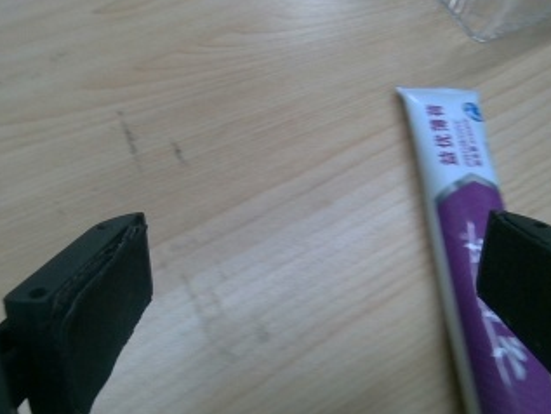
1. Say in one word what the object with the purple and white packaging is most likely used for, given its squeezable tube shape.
Toothbrushing
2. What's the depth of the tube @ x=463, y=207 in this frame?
That's 6.5 inches.
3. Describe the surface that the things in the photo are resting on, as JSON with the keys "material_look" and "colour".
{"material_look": "wood grain", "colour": "light brown"}
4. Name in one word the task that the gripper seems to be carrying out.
Grasping
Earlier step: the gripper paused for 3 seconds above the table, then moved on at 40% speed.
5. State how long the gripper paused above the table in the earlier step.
The gripper paused for 3 seconds.
